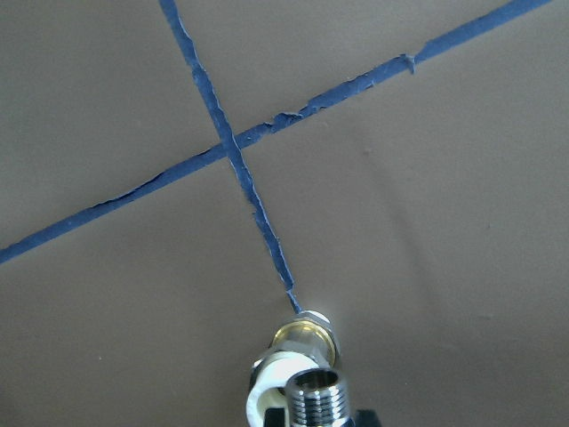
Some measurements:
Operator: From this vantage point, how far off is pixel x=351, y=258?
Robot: 269mm
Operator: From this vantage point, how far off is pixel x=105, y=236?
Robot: 299mm
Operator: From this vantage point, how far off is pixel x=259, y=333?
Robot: 282mm
